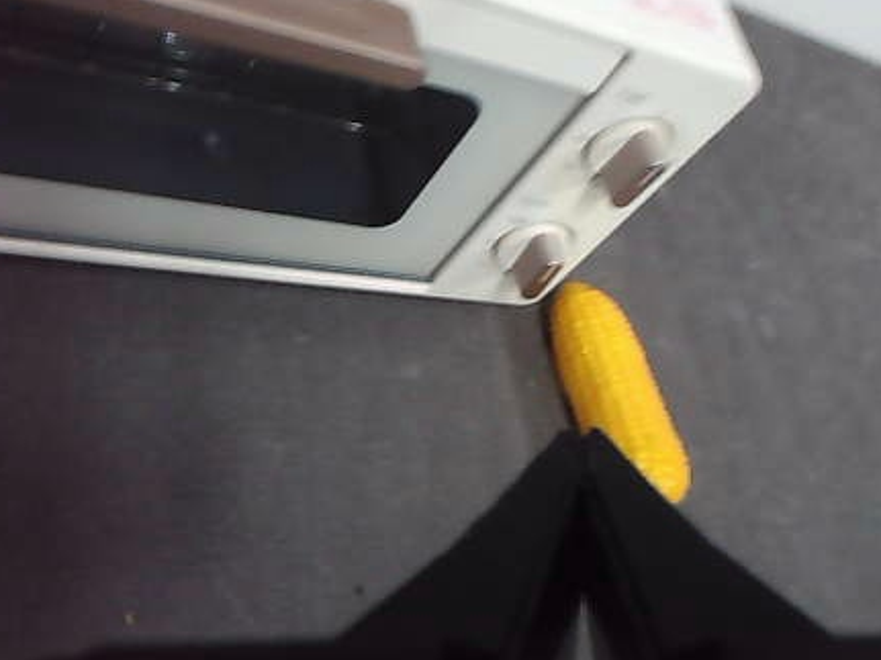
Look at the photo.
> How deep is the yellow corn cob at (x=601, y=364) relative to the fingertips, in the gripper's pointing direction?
31.9 cm.
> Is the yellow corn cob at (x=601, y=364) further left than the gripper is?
Nope.
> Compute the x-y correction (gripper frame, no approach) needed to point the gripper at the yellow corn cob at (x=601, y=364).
Right by 1.0 cm, down by 13.7 cm.
